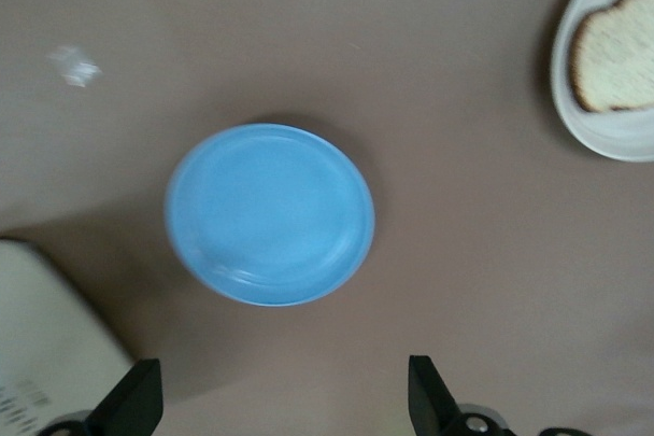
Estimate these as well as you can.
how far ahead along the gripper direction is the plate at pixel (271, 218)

About 26.6 centimeters.

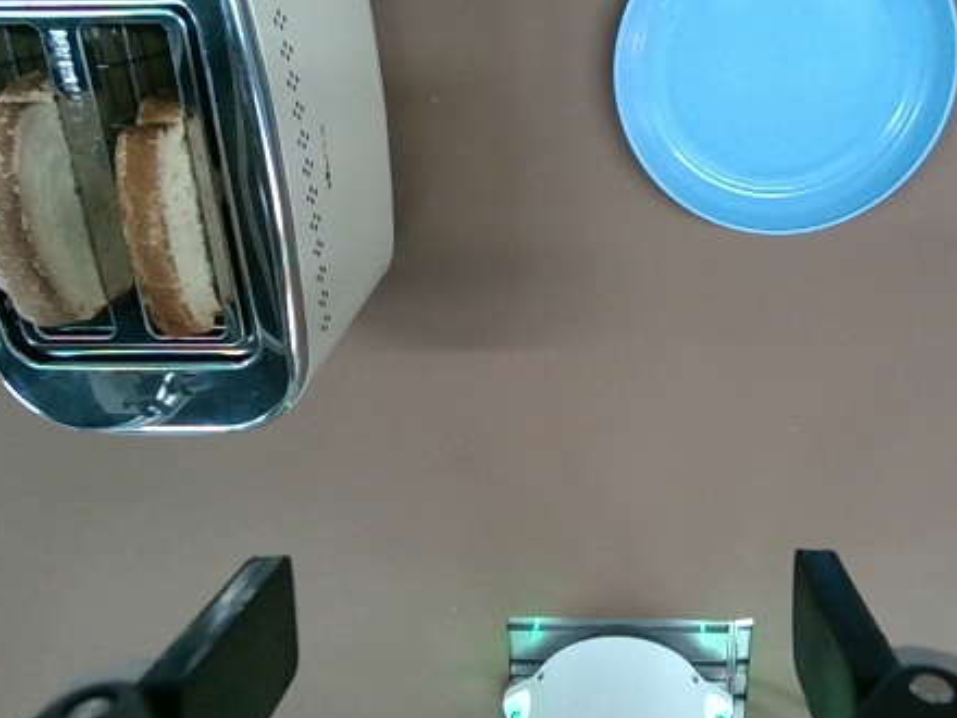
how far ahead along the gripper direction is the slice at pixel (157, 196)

About 17.0 centimeters.

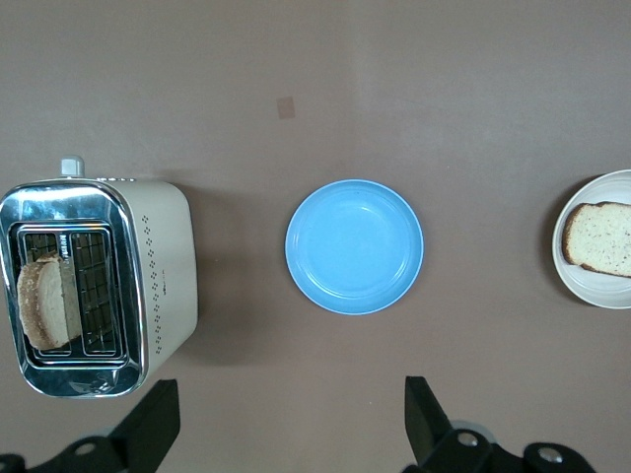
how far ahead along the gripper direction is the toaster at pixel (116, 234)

About 24.4 centimeters.

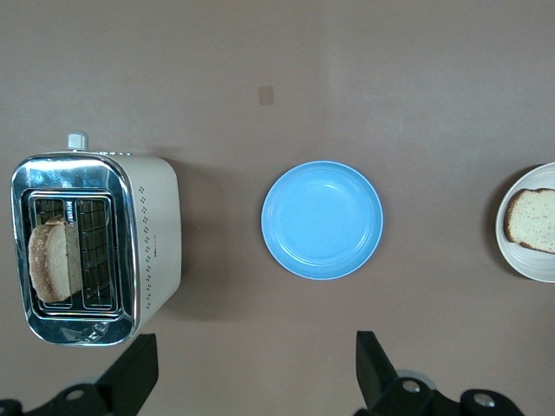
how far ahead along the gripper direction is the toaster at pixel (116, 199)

About 24.1 centimeters.

